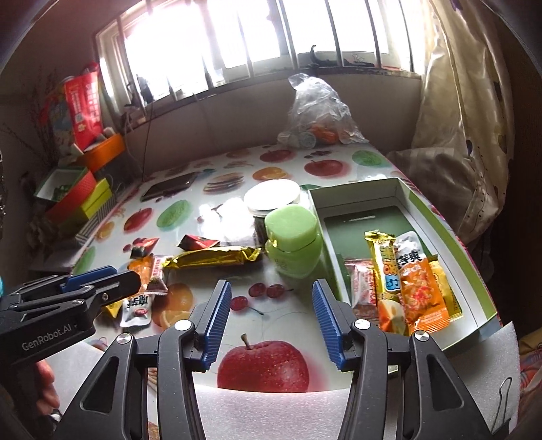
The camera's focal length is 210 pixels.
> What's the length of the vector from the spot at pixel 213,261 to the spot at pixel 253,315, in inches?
3.5
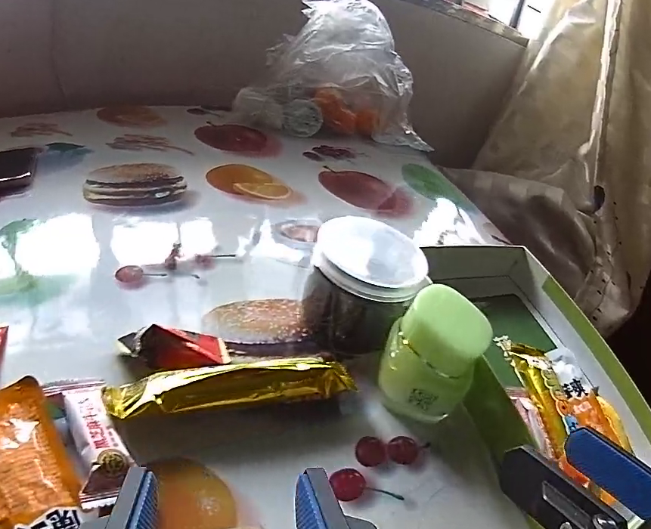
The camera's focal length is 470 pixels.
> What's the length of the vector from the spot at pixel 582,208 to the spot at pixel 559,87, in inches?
8.7
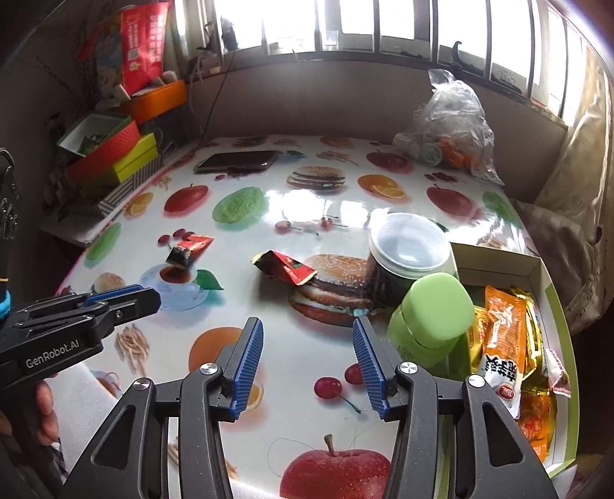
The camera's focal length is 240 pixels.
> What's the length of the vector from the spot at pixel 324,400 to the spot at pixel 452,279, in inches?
5.1
